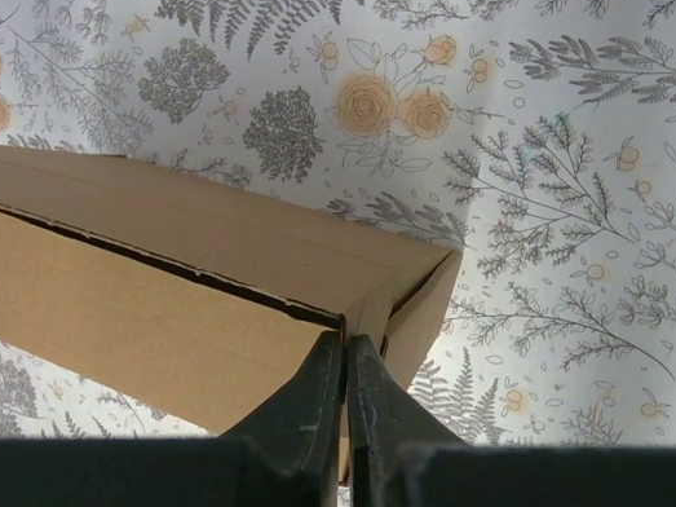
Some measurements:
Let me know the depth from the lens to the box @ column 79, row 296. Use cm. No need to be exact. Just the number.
22
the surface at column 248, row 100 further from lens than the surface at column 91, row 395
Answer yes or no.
no
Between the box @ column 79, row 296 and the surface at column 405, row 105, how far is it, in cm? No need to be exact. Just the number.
23
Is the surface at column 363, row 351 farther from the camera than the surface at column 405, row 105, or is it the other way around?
surface at column 405, row 105
